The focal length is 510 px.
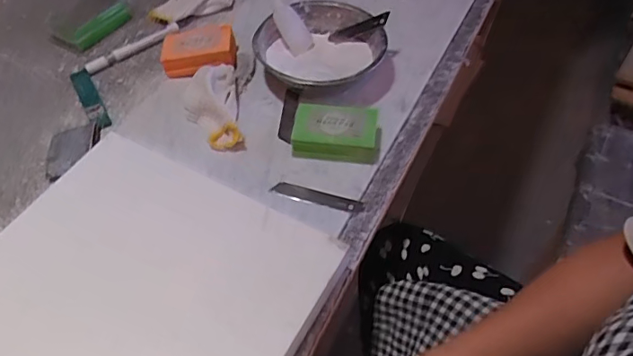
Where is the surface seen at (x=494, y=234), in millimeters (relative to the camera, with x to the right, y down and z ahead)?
(672, 214, 1965)

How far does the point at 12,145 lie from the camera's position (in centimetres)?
62.0

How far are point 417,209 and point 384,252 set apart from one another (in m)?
1.141

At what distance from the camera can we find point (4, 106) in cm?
65.2

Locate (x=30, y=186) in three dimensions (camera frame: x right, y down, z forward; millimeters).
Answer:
(-329, 9, 582)

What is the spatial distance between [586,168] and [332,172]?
41.3 cm

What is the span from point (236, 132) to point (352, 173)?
0.460 feet

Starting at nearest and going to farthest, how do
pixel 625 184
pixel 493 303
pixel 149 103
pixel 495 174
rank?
pixel 493 303
pixel 149 103
pixel 625 184
pixel 495 174

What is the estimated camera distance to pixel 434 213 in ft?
6.151

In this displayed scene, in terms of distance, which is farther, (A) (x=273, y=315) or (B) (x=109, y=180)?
(B) (x=109, y=180)

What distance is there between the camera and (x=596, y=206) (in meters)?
0.705

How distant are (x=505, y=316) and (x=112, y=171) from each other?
39.9 cm

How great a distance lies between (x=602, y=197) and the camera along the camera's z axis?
71.6cm

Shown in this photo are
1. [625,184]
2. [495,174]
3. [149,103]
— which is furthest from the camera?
[495,174]

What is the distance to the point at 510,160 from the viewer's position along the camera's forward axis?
5.997 ft

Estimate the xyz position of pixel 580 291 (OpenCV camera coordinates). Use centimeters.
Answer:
(19.2, 8.3, 38.0)

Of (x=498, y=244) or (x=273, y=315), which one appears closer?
(x=273, y=315)

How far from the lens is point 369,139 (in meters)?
0.582

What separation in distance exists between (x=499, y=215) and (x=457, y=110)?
20.78 inches

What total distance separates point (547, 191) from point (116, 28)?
1.671 m

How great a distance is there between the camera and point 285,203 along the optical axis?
55.6cm

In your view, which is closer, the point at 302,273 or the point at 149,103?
the point at 302,273

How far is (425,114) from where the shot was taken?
0.657 metres
